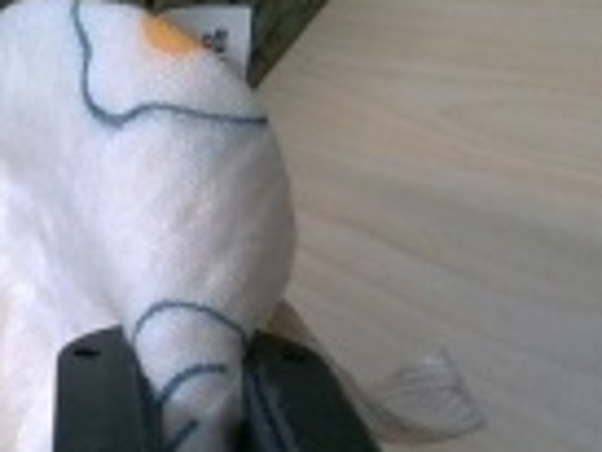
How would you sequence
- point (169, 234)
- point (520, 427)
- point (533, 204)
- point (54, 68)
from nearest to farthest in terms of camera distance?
point (169, 234) → point (54, 68) → point (520, 427) → point (533, 204)

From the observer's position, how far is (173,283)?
0.096 m

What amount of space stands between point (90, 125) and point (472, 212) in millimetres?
212

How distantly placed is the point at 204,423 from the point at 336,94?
29.5 centimetres

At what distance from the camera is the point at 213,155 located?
103 mm

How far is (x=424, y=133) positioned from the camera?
1.122ft

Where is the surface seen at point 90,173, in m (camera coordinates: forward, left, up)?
(0.113, 0.025, 0.006)

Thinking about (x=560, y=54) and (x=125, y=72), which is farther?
(x=560, y=54)

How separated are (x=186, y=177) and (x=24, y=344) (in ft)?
0.160

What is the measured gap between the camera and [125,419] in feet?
0.270

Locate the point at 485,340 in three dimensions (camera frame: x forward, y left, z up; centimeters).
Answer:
(28.3, -5.0, -3.3)

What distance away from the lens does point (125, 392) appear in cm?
8.7

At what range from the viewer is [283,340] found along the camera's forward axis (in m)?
0.101

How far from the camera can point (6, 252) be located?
14.5 centimetres

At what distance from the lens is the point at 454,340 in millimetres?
287

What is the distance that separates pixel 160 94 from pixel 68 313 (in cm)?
3.5

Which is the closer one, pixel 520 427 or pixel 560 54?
pixel 520 427

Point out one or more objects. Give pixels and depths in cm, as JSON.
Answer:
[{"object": "cloth", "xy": [59, 269], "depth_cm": 13.2}]
